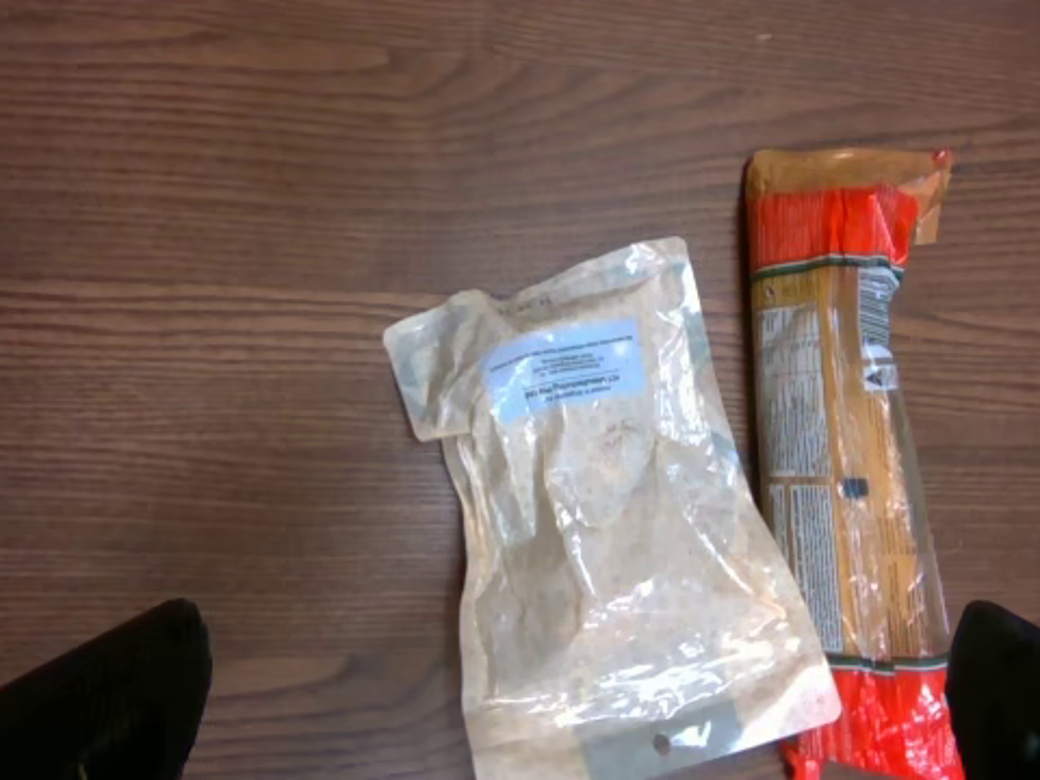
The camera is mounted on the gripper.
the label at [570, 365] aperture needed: 32 millimeters
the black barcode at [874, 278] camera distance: 310 millimeters
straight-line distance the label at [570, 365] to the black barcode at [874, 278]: 139 millimeters
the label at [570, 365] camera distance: 307 millimeters
